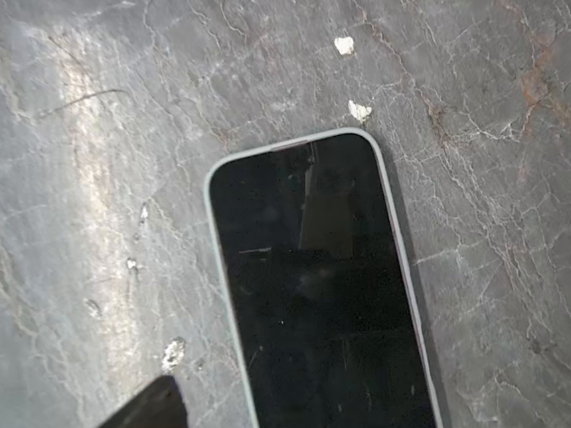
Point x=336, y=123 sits 8.1 in from the camera.
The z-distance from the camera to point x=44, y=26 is 8.3 in.
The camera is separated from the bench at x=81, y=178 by 8.4 in.
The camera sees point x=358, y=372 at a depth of 7.9 in.
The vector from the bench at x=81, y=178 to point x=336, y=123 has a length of 4.2 in.
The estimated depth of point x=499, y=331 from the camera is 8.0 in.
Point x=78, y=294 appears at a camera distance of 8.5 in.
